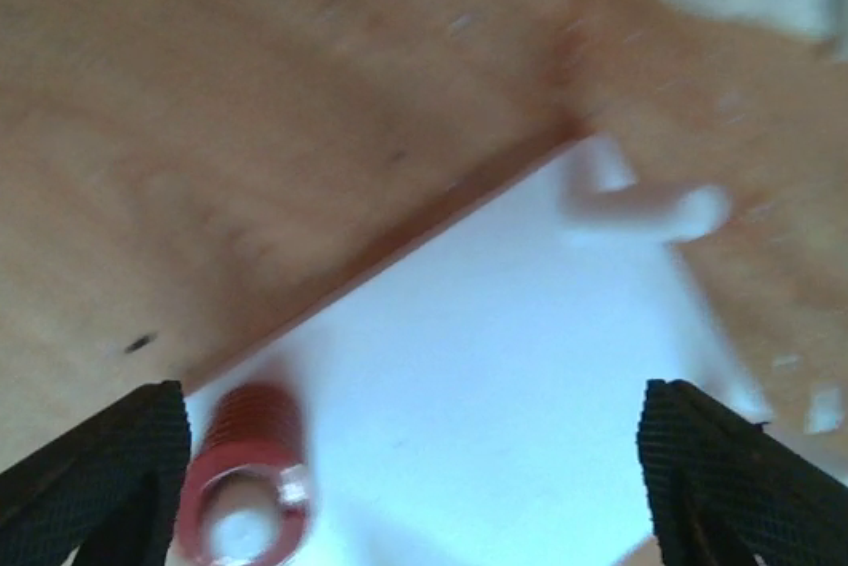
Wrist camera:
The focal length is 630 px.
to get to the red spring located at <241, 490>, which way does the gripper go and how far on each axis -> 37 mm to the left / 44 mm down / 21 mm forward
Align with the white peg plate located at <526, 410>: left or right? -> Right
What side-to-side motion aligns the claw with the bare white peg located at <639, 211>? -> 57 mm to the right
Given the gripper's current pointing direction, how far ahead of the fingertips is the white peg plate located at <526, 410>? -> 79 mm
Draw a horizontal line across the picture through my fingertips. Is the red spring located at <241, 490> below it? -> Yes
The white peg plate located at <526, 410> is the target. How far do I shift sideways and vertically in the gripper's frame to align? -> 36 mm to the right / 78 mm down
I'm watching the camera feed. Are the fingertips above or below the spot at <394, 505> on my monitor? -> Above
